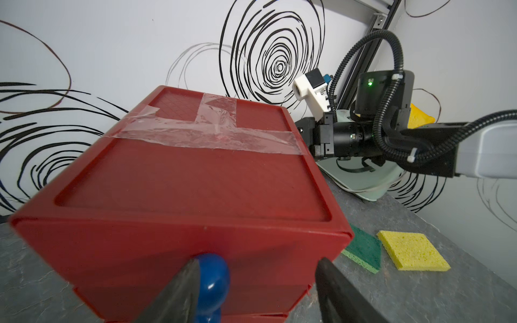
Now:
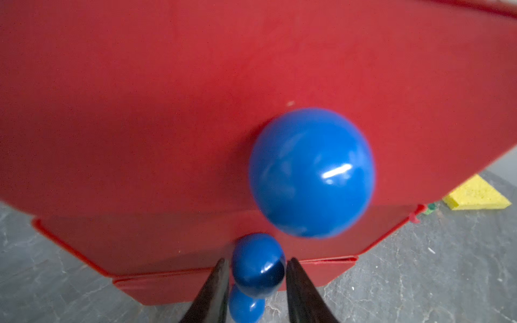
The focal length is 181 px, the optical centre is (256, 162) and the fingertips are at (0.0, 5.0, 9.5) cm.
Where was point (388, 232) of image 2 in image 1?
[300, 297]
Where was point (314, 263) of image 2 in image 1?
[252, 316]
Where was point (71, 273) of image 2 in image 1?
[69, 310]
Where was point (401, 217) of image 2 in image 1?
[302, 290]
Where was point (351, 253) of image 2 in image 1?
[282, 310]
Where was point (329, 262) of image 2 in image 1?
[265, 316]
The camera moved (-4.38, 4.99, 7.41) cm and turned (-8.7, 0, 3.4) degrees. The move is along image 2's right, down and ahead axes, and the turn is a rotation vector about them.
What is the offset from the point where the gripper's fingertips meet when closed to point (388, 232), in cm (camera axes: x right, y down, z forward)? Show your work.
Same point in image 1: (300, 297)
Lens distortion: small
Without the rotation = (300, 297) rotated by (8.7, 0, -3.4) degrees = (302, 256)
Disparity in x = 302 − 388 = -86 px
Pixels from centre = 302 − 256 = 46 px
Depth = (focal length × move right − pixels from centre × move ahead) ÷ disparity = (181 × (-4.38) − 46 × 7.41) ÷ (-86) = (-792.78 − 340.86) ÷ (-86) = -1133.64 ÷ (-86) = 13.2 cm
Right of the camera ≈ 9.7 cm
Down from the camera ≈ 4.7 cm
From the fingertips = (right, down, depth) − fingertips = (9.7, 4.7, 13.2) − (0.0, 5.0, 9.5) = (9.7, -0.3, 3.7) cm
Would the fingertips close on that exact spot? no
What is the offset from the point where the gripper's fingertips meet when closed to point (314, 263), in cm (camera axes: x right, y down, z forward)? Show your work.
Same point in image 1: (252, 316)
Lens distortion: small
Without the rotation = (252, 316) rotated by (8.7, 0, -3.4) degrees = (260, 274)
Disparity in x = 260 − 314 = -54 px
Pixels from centre = 260 − 256 = 4 px
Depth = (focal length × move right − pixels from centre × move ahead) ÷ disparity = (181 × (-4.38) − 4 × 7.41) ÷ (-54) = (-792.78 − 29.64) ÷ (-54) = -822.42 ÷ (-54) = 15.2 cm
Right of the camera ≈ 4.9 cm
Down from the camera ≈ 7.9 cm
From the fingertips = (right, down, depth) − fingertips = (4.9, 7.9, 15.2) − (0.0, 5.0, 9.5) = (4.9, 2.9, 5.7) cm
Would the fingertips close on that exact spot? no
